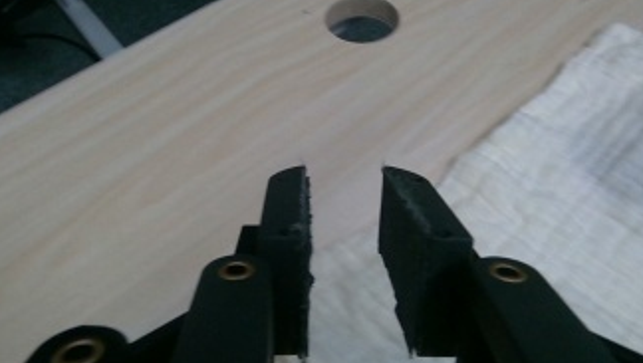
**Question:** how far away is the cloth located at 584,185 from the camera in this shot
**Answer:** 21.7 centimetres

**Question:** how far away is point 153,22 from the camera in this shot
**Answer:** 133.5 centimetres

**Question:** how far away is point 34,42 from the camera in this shot
**Answer:** 131.7 centimetres

**Question:** how far away is point 616,181 from the camera in this shot
**Answer:** 21.8 centimetres

**Question:** how far away is point 556,112 from the camera in this shot
**Answer:** 24.2 centimetres

**Question:** how far away is point 461,270 from the camera in this shot
**Answer:** 7.8 centimetres

**Question:** What's the range from the camera to point 586,241?
**Answer:** 20.2 centimetres

